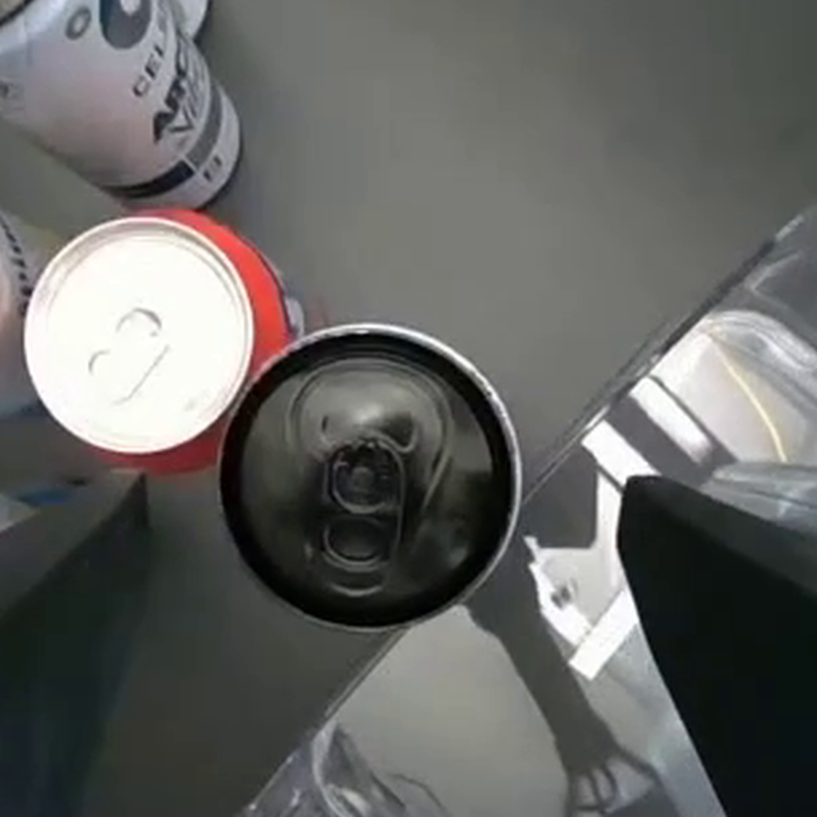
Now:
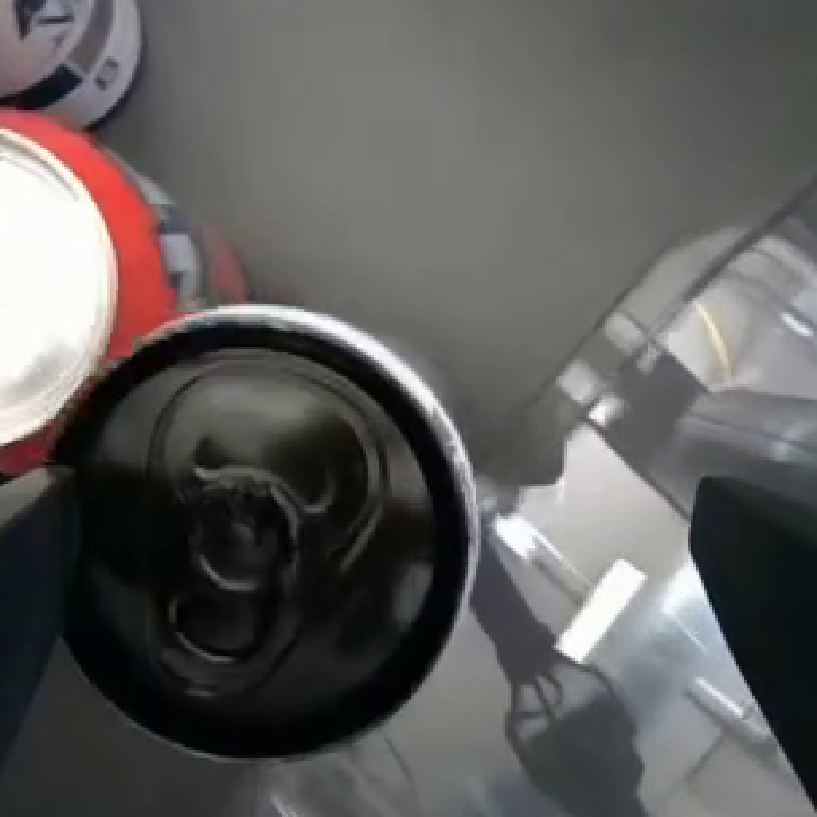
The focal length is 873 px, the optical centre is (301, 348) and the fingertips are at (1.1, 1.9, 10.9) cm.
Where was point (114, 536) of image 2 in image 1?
[271, 487]
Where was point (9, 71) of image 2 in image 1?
[143, 165]
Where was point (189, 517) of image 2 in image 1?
[323, 467]
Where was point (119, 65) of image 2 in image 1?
[222, 162]
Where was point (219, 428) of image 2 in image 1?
[337, 405]
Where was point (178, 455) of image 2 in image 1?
[309, 427]
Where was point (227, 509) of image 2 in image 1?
[349, 458]
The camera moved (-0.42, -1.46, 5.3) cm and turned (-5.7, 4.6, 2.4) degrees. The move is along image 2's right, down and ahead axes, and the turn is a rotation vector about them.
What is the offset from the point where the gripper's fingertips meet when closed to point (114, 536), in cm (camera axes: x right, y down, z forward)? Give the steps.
In image 1: (271, 487)
Lens distortion: small
Corrected for the turn = (271, 487) rotated by (5.7, -4.6, -2.4) degrees = (205, 402)
Parallax in y = 402 − 536 = -134 px
Pixels from centre = 402 − 348 = 54 px
Depth = (focal length × move down − pixels from centre × move ahead) ÷ parallax = (873 × (-1.46) − 54 × 5.3) ÷ (-134) = (-1274.58 − 286.2) ÷ (-134) = -1560.78 ÷ (-134) = 11.6 cm
Right of the camera = (x − centre x) × depth ÷ focal length = (114 − 301) × 11.6 ÷ 873 = -2.5 cm
Down from the camera = (y − centre y) × depth ÷ focal length = (536 − 348) × 11.6 ÷ 873 = 2.5 cm
From the fingertips = (right, down, depth) − fingertips = (-2.5, 2.5, 11.6) − (1.1, 1.9, 10.9) = (-3.6, 0.6, 0.7) cm
Between the fingers? maybe
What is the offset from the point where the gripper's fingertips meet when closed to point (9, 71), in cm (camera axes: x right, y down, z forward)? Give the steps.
In image 1: (143, 165)
Lens distortion: small
Corrected for the turn = (143, 165) rotated by (5.7, -4.6, -2.4) degrees = (54, 76)
Parallax in x = 54 − 9 = 45 px
Pixels from centre = 54 − 301 = -247 px
Depth = (focal length × move right − pixels from centre × move ahead) ÷ parallax = (873 × (-0.42) − (-247) × 5.3) ÷ 45 = (-366.66 − (-1309.1)) ÷ 45 = 942.44 ÷ 45 = 20.9 cm
Right of the camera = (x − centre x) × depth ÷ focal length = (9 − 301) × 20.9 ÷ 873 = -7.0 cm
Down from the camera = (y − centre y) × depth ÷ focal length = (71 − 348) × 20.9 ÷ 873 = -6.6 cm
From the fingertips = (right, down, depth) − fingertips = (-7.0, -6.6, 20.9) − (1.1, 1.9, 10.9) = (-8.1, -8.5, 10.0) cm
Between the fingers? no
